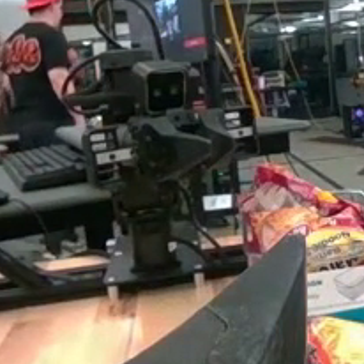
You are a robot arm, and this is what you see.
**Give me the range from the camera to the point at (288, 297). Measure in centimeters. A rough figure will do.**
8 centimeters or so.

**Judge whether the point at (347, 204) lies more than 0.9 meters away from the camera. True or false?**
False

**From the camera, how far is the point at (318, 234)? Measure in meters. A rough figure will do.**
I'd estimate 0.54 meters.

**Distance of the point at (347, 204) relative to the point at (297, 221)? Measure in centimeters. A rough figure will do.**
Just about 6 centimeters.

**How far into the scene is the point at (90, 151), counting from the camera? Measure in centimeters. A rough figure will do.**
That's 55 centimeters.

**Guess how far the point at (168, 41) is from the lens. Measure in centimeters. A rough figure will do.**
Roughly 132 centimeters.

